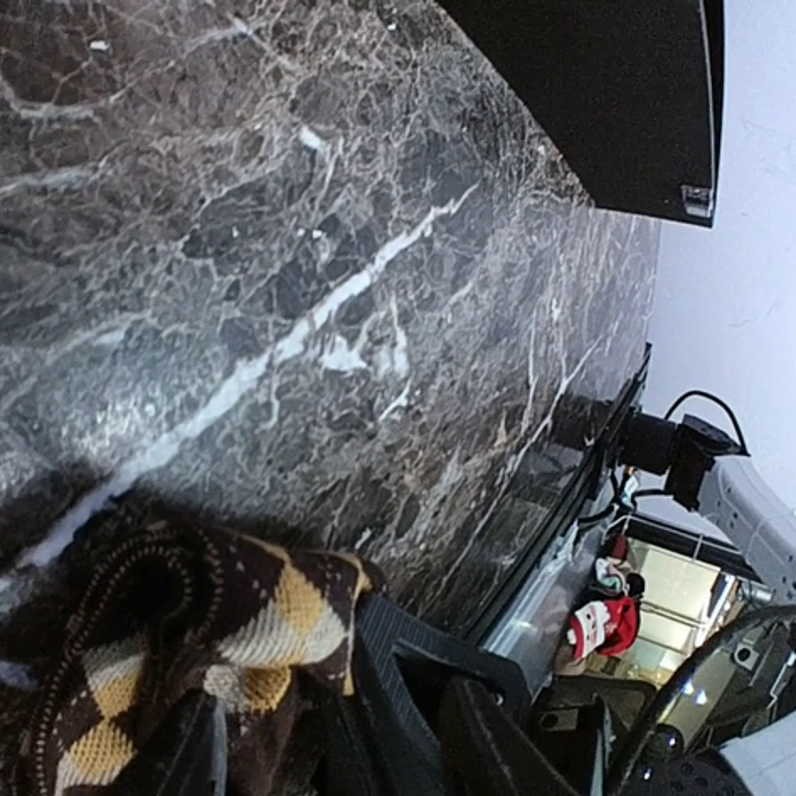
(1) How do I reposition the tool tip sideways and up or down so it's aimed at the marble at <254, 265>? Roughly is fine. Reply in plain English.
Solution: 16 mm left and 66 mm up in the gripper frame.
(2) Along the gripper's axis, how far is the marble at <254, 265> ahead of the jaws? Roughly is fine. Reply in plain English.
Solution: It's 56 mm.
